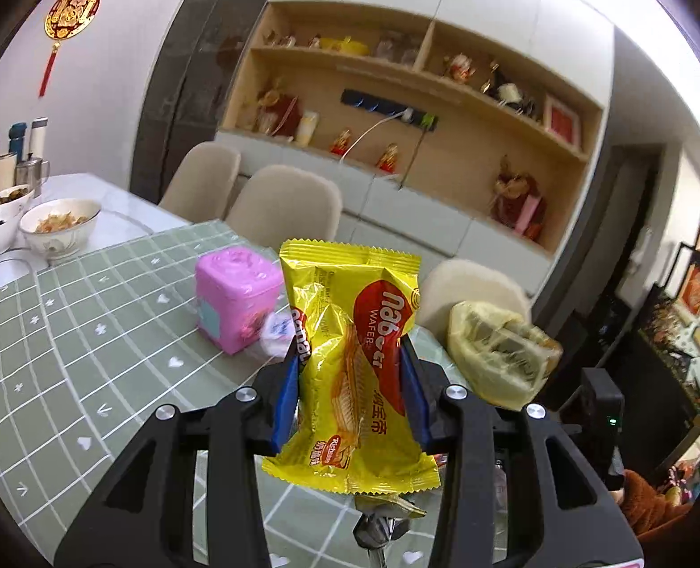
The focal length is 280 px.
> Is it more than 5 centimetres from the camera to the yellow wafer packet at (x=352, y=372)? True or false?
True
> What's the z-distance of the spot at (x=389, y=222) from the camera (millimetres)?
1064 millimetres
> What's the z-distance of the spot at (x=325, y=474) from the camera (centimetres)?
9.3 centimetres
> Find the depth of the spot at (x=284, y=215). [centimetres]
93.0 centimetres
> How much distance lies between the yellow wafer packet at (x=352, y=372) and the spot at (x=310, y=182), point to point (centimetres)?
91.7 centimetres
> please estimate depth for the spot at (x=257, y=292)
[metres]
0.244 metres
